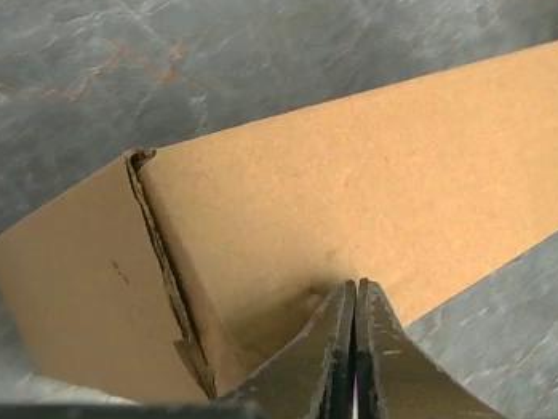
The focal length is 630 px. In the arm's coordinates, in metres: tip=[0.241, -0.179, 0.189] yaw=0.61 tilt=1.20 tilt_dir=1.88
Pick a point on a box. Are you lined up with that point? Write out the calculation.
Box: pixel (168, 272)
Spot straight below the gripper: (117, 329)
Error right in the image: about -0.042 m (measured in the arm's xy plane; from this camera angle, the point appears right of the landing spot)
Error up in the image: about 0.003 m
Image right, in the arm's axes = (cos(yaw), sin(yaw)) = (cos(0.61), sin(0.61)) = (0.820, 0.573)
Image up, in the arm's axes = (-sin(yaw), cos(yaw)) = (-0.573, 0.820)
Move = error right * image right + error up * image up = -0.042 * (0.820, 0.573) + 0.003 * (-0.573, 0.820) = (-0.036, -0.022) m
Goal = tip + move = (0.241, -0.179) + (-0.036, -0.022) = (0.205, -0.201) m
Distance to move = sqrt((-0.036)^2 + (-0.022)^2) = 0.042 m
Lined up (within 0.02 m)? 0.042 >= 0.02, so no
